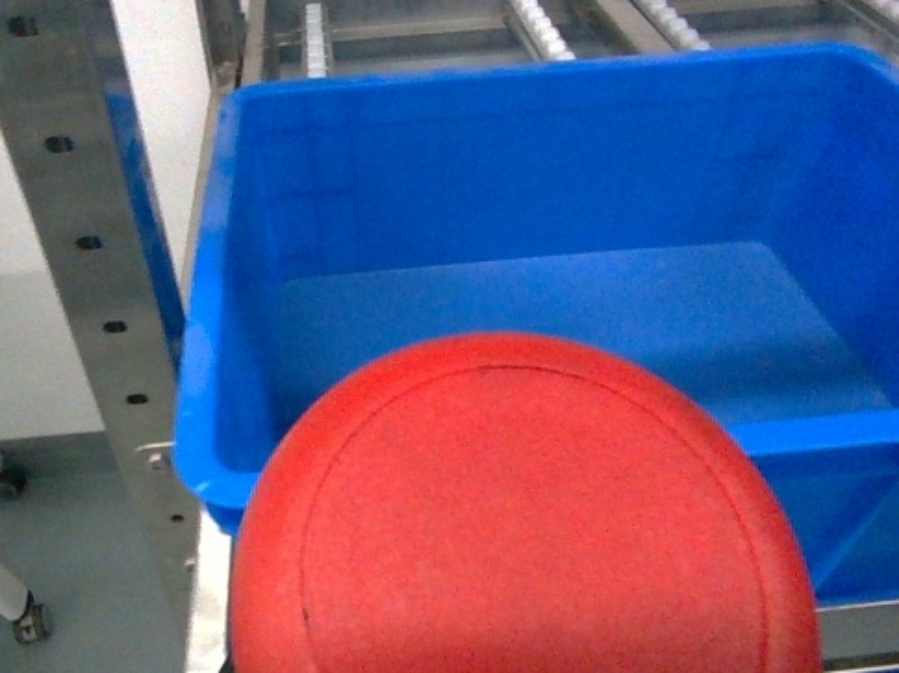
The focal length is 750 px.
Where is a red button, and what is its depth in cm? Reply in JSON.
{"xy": [518, 579], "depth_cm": 6.7}
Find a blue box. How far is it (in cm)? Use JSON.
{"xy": [727, 221], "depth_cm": 58.0}
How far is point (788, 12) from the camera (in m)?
1.07
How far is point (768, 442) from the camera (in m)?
0.27
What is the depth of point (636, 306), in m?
0.55
